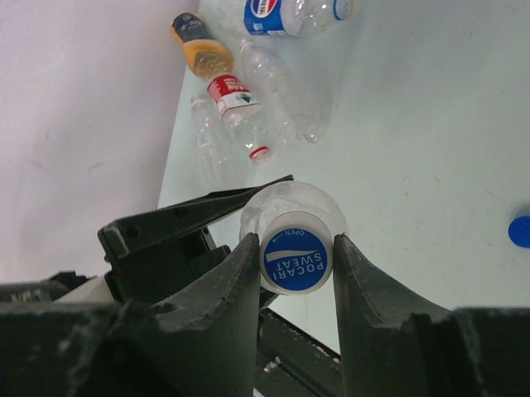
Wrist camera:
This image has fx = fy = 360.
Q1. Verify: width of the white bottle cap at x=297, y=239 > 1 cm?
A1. yes

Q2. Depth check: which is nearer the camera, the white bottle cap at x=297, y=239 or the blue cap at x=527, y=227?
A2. the white bottle cap

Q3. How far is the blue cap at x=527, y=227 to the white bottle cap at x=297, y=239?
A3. 28.6 cm

